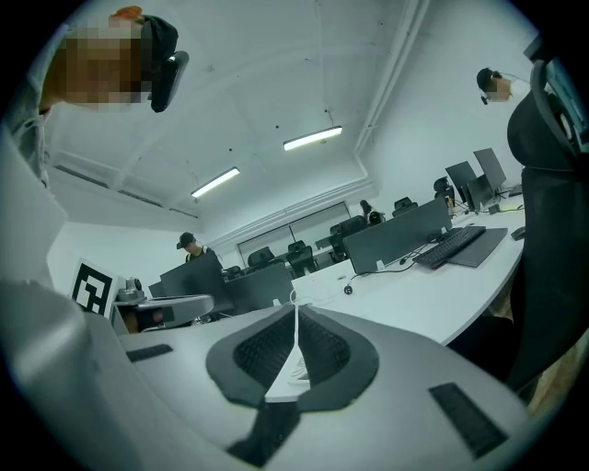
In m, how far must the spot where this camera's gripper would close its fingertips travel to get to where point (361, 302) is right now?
0.529

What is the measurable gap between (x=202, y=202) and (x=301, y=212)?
3039 millimetres

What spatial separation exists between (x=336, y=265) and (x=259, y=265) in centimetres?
87.7

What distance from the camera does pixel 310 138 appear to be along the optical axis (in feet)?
7.449

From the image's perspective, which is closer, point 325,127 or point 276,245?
point 325,127

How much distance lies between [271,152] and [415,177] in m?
3.138

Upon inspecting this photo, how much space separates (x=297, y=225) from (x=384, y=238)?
3456 mm

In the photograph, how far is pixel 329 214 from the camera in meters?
4.020

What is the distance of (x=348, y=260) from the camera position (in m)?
1.301

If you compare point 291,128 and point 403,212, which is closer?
point 403,212

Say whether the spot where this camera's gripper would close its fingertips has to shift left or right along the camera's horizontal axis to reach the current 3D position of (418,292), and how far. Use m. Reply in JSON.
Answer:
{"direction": "right", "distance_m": 0.427}

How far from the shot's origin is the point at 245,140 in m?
2.427

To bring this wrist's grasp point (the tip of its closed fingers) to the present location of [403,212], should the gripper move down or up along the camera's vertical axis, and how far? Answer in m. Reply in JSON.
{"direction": "up", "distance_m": 0.503}

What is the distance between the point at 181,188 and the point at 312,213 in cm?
363.2

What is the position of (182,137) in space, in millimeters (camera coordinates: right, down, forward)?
(-1992, -1725, 1719)

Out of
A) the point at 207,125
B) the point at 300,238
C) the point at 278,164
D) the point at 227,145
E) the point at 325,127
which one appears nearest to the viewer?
the point at 207,125

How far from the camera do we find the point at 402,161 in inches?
86.61

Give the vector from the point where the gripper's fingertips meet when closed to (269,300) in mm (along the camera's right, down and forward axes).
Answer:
(-162, 340, 694)

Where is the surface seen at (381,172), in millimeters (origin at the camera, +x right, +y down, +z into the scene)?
(2141, -1614, 3036)

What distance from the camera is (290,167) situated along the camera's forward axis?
11.714 feet

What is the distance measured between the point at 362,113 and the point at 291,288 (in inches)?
152.73

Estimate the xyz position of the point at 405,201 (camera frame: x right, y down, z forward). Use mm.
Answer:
(2075, -673, 2233)

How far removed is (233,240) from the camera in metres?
3.895

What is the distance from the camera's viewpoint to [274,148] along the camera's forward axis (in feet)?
9.618

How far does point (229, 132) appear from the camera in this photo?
2.097 meters

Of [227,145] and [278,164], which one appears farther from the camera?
[278,164]

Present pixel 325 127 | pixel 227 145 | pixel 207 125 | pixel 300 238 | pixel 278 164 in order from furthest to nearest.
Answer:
pixel 300 238 → pixel 278 164 → pixel 325 127 → pixel 227 145 → pixel 207 125
